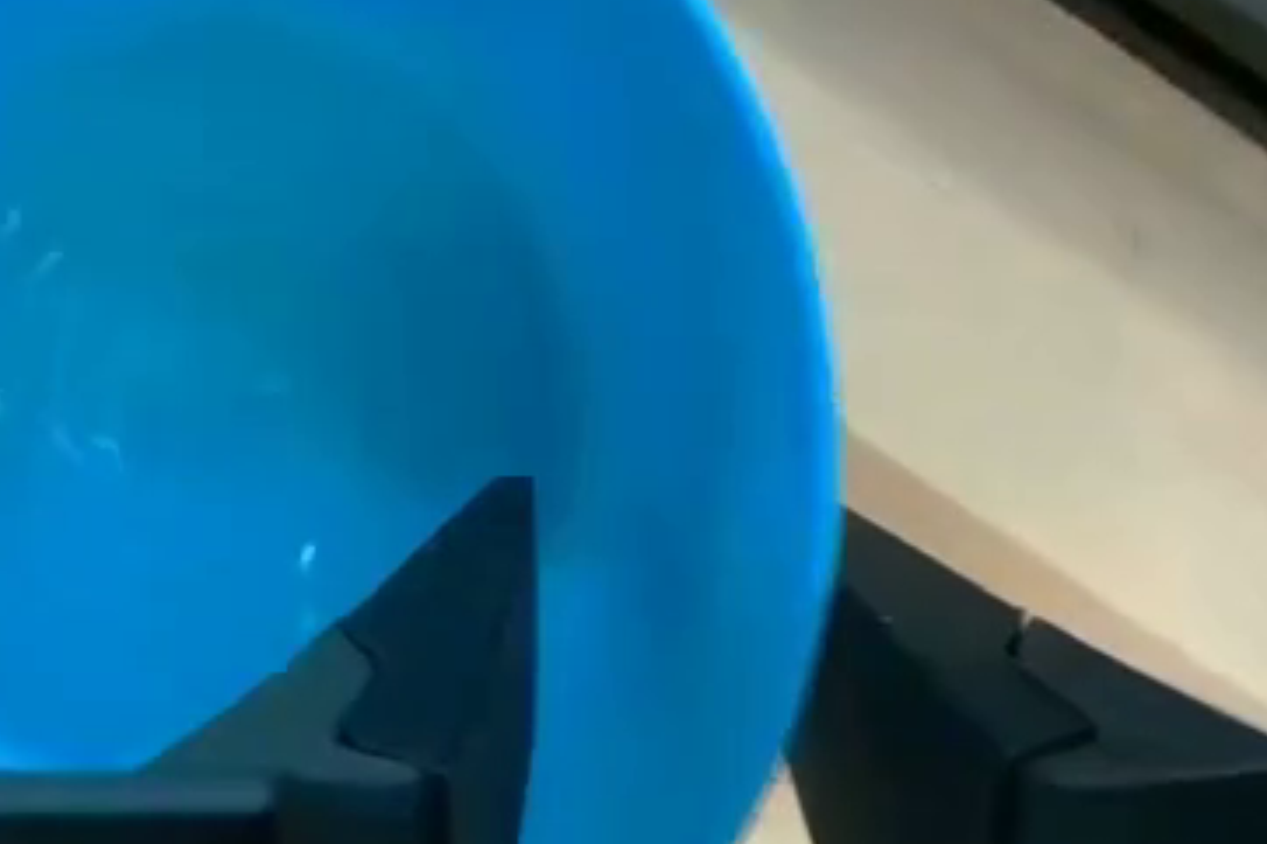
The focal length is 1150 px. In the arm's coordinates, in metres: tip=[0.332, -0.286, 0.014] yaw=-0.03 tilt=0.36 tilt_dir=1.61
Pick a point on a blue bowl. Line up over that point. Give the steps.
Blue bowl: at (120, 190)
Where the gripper would land: (671, 537)
Error right in the picture ~ -0.057 m
Error up in the picture ~ 0.034 m
Picture right, in the arm's axes = (cos(yaw), sin(yaw)) = (cos(-0.03), sin(-0.03)) = (1.000, -0.030)
Picture up, in the arm's axes = (-sin(yaw), cos(yaw)) = (0.030, 1.000)
Move = error right * picture right + error up * picture up = -0.057 * (1.000, -0.030) + 0.034 * (0.030, 1.000) = (-0.056, 0.036) m
Target = tip + move = (0.332, -0.286) + (-0.056, 0.036) = (0.276, -0.250) m
Length of the move = sqrt((-0.056)**2 + 0.036**2) = 0.067 m
Lined up to begin with (within 0.02 m)? 0.067 >= 0.02, so no
